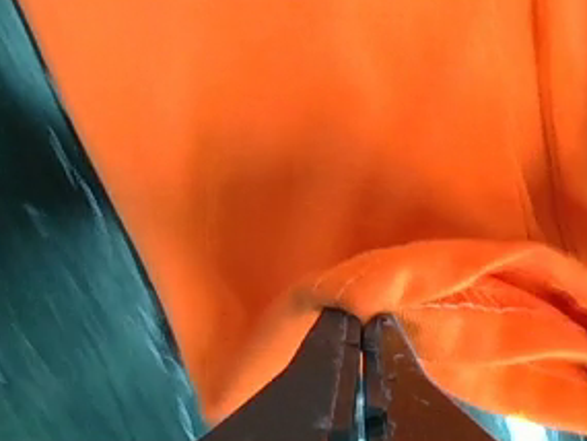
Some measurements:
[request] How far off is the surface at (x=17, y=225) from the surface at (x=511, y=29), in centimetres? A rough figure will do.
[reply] I get 13 cm.
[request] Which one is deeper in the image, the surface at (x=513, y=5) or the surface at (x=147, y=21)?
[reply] The more distant is the surface at (x=513, y=5).
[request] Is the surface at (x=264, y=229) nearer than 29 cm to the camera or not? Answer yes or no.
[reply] Yes.
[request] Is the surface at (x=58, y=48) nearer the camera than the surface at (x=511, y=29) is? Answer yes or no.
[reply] Yes.
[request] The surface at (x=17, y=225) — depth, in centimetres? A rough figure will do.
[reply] The depth is 18 cm.
